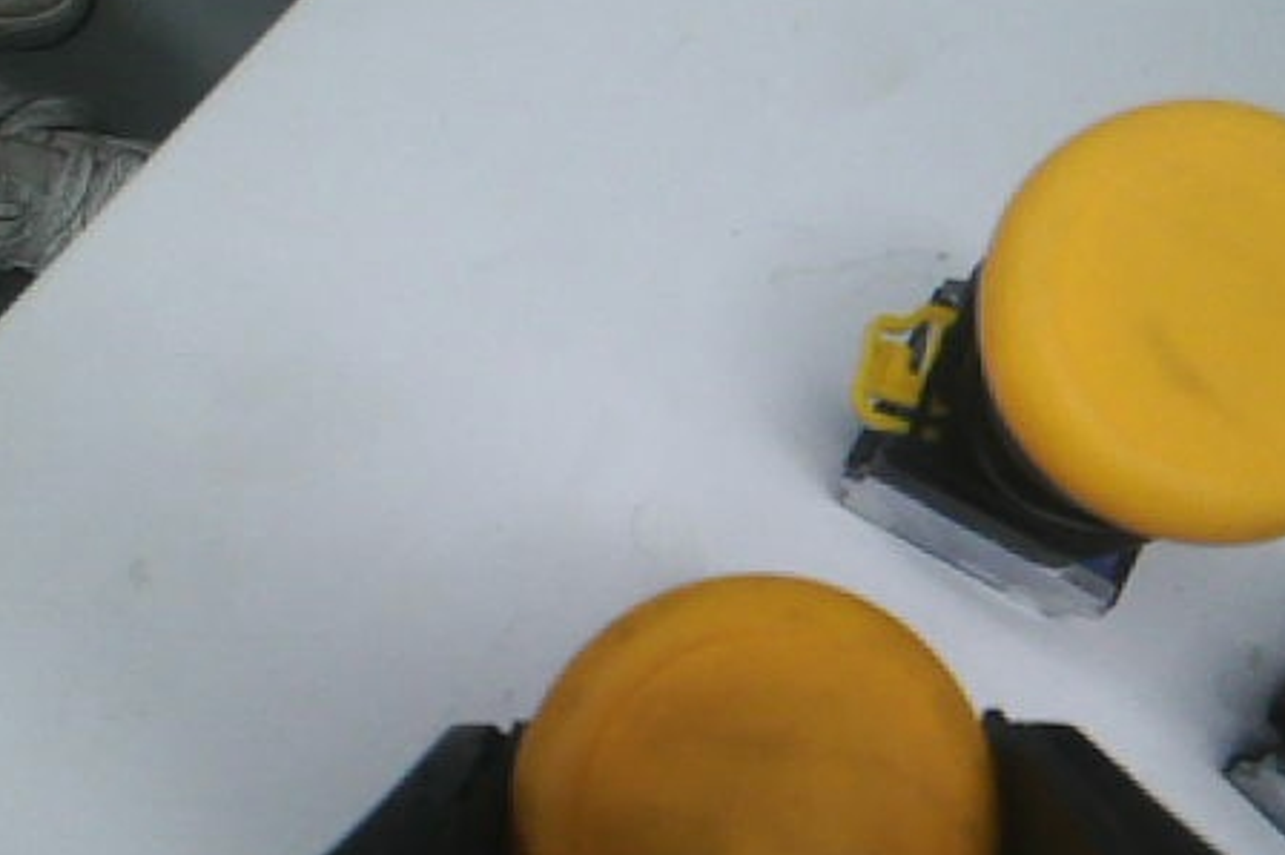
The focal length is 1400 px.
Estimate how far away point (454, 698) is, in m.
0.178
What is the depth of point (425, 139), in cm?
19.0
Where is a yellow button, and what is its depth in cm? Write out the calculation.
Pixel: (1211, 317)
Edge pixels: (1207, 101), (1207, 540)
Apparent size = 540 - 101 = 439 px
Actual size ≈ 3.7 cm
Depth = focal length * actual size / apparent size = 1400 * 3.7 / 439 = 11.8 cm
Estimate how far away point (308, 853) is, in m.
0.174
